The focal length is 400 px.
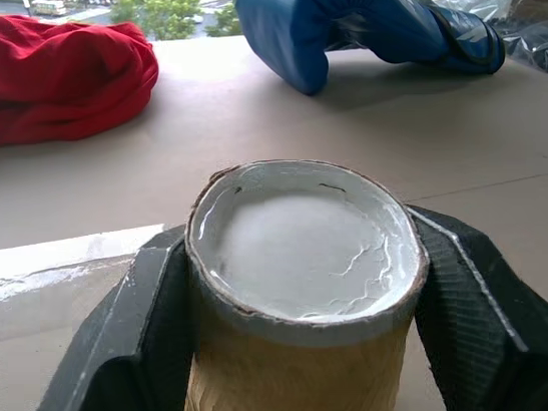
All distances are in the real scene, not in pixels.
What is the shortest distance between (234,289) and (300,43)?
0.296m

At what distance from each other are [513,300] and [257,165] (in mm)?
63

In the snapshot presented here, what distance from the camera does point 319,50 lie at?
338 millimetres

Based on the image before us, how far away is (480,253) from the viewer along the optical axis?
7.0 cm

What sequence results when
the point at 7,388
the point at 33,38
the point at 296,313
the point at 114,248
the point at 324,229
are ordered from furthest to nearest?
the point at 33,38 > the point at 114,248 > the point at 7,388 > the point at 324,229 > the point at 296,313

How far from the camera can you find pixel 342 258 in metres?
0.085

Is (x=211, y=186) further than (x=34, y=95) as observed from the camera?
No

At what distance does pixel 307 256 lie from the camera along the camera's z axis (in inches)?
3.36

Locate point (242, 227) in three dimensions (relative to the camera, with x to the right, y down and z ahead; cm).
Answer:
(-0.7, 0.5, 9.1)

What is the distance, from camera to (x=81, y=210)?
8.68 inches

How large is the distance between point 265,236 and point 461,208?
18.0 cm

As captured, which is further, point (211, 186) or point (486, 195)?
point (486, 195)

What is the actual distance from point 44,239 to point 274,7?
263 mm

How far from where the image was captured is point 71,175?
0.829 feet

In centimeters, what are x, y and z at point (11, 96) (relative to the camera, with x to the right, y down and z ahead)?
(-18.9, -7.9, 27.8)

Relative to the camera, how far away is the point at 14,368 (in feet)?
0.463

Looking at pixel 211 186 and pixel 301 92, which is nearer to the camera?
pixel 211 186

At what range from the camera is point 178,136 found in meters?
0.308

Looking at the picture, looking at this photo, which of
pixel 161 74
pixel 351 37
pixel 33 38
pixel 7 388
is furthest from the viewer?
pixel 161 74

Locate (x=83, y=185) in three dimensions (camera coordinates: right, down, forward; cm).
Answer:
(-11.8, -1.2, 24.2)

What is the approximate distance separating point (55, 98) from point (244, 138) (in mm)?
146

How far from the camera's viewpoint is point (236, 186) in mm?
99

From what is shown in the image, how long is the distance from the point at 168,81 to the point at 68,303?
29.9cm
